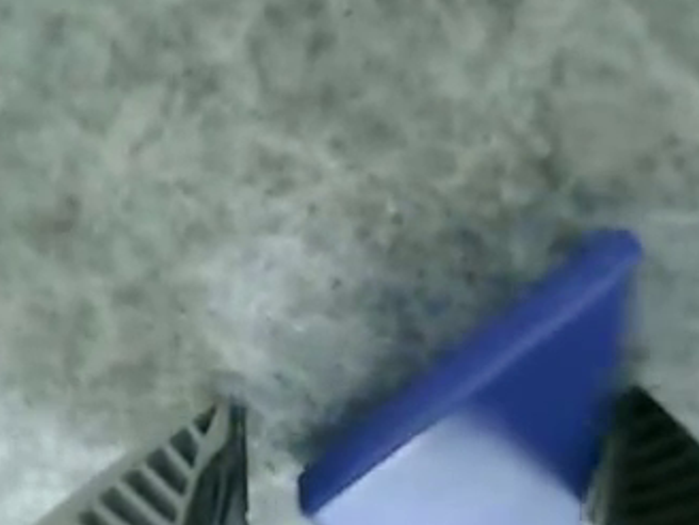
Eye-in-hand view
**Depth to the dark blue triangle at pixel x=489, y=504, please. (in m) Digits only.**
0.124

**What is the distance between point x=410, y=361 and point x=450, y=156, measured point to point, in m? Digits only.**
0.029

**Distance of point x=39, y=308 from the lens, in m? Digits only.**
0.118

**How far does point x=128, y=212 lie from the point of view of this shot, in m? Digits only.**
0.114

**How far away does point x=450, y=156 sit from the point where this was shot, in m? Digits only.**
0.116

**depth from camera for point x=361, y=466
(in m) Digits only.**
0.121

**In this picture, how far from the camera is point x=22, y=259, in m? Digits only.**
0.115

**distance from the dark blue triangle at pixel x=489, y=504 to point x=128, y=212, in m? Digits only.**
0.058

